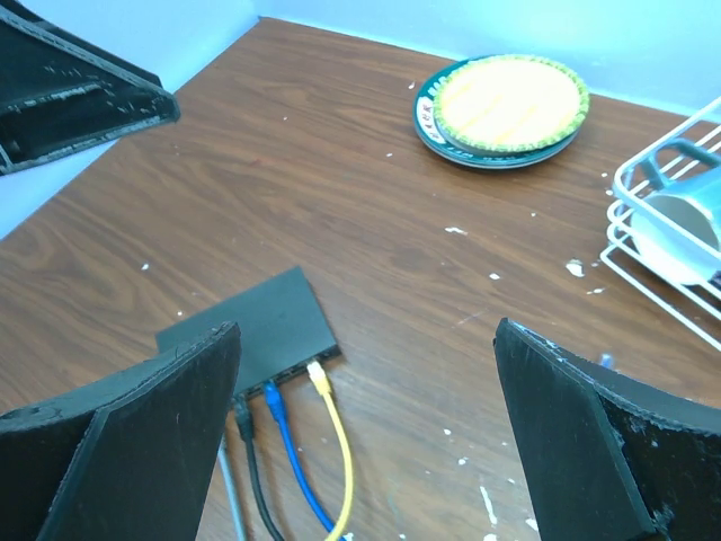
I need to know which is nearer the camera, pixel 400,406 or pixel 80,109.
Answer: Pixel 80,109.
I'd like the distance from the camera to pixel 37,107. (in centimetres) No need to be exact.
Answer: 19 centimeters.
Of the two, pixel 71,461 and pixel 463,494, which one is farther back?
Answer: Pixel 463,494.
In three-dimensional space, how far apart are pixel 71,461 and pixel 314,442 in centimetres? No need to be exact.
Answer: 34 centimeters.
